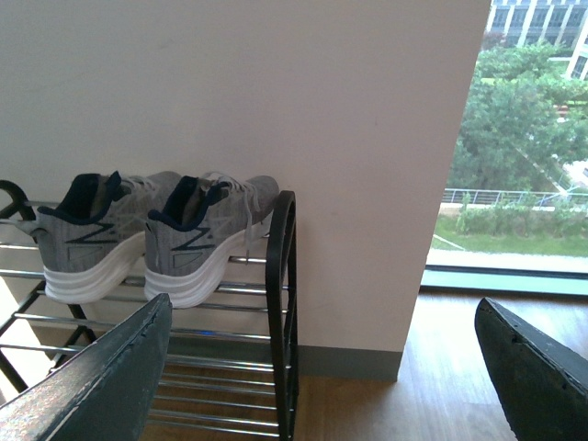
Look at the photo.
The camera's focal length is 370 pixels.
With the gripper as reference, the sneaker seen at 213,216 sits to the left.
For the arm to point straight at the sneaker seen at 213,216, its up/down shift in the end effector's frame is 13.1 centimetres down.
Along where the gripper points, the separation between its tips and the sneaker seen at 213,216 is 29.1 centimetres.
